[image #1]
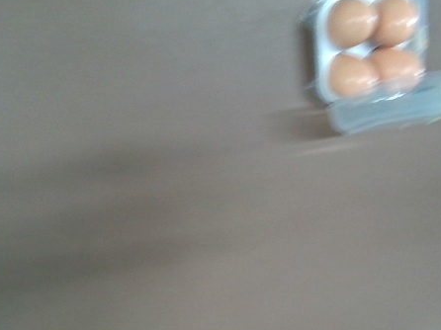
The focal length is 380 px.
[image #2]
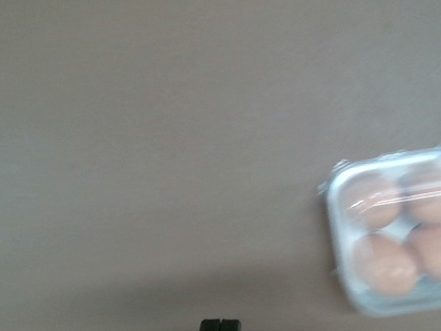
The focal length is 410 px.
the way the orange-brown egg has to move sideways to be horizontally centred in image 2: left.
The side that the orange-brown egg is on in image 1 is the right.
